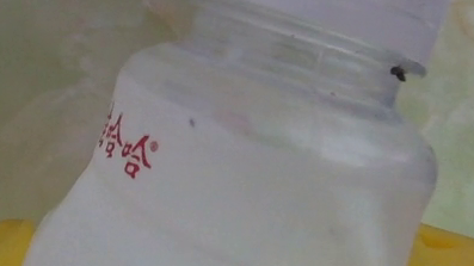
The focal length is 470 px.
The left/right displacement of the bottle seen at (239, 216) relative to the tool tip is 0.6cm to the right.
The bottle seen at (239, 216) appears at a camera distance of 6.5cm.
